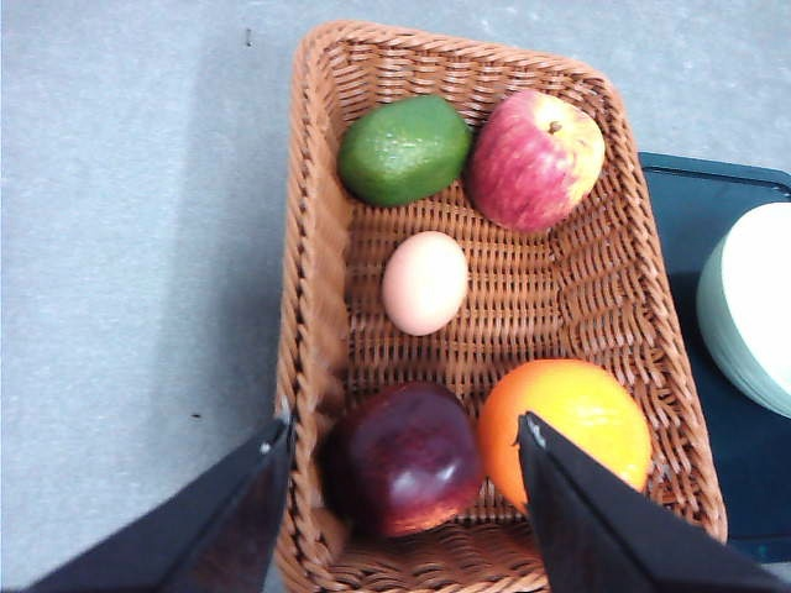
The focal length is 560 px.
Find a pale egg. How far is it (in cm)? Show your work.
Location: (423, 282)
Opposite edges: (425, 231), (425, 335)
Size in pixels = 335 - 231 = 104 px
Physical size ≈ 5.6 cm
Depth = focal length × physical size / size in pixels = 560 × 5.6 / 104 = 30.2 cm
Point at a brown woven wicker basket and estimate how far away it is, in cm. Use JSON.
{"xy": [310, 310], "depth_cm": 24.4}
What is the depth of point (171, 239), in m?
0.31
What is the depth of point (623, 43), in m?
0.47
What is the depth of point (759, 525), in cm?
32.1
